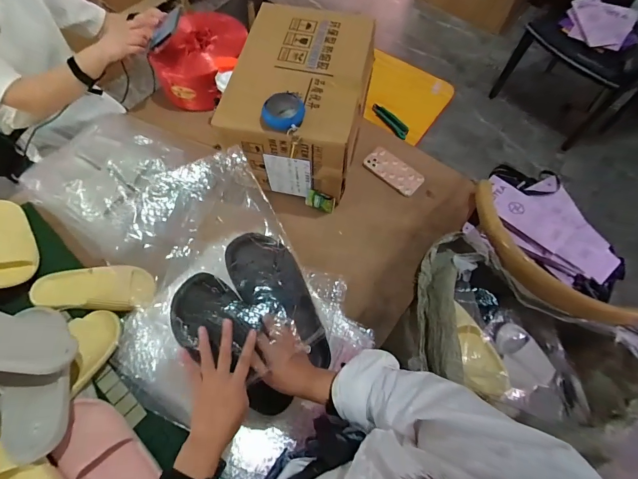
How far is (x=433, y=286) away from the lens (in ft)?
2.480

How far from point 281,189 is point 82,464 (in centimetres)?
65.0

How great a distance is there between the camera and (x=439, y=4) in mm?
1724

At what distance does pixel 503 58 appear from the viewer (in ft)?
5.302

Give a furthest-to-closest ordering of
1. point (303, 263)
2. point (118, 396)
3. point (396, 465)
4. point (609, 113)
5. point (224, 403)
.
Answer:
point (609, 113)
point (303, 263)
point (118, 396)
point (224, 403)
point (396, 465)

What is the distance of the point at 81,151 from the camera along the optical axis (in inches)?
34.63

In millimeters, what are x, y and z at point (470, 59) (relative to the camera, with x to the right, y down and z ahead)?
(762, -905, 1747)

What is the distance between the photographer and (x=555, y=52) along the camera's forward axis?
1.435m

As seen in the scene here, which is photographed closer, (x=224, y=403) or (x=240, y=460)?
(x=224, y=403)

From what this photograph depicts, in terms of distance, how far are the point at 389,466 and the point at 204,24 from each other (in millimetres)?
1103

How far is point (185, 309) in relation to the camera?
51.6cm

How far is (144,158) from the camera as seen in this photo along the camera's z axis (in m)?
0.869

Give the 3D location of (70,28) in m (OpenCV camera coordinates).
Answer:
(-0.687, -0.581, 0.963)

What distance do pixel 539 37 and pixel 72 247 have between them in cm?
186.6

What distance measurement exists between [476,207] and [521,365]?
0.367 meters

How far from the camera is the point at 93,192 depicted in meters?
0.831

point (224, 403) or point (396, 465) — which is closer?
point (396, 465)

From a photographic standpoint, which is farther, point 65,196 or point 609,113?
point 609,113

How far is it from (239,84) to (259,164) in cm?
16.7

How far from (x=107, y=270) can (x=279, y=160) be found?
44.5cm

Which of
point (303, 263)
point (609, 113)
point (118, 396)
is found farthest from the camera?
point (609, 113)

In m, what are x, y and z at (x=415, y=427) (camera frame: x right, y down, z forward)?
(0.111, 0.215, 0.399)

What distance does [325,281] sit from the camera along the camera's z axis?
73.9 centimetres
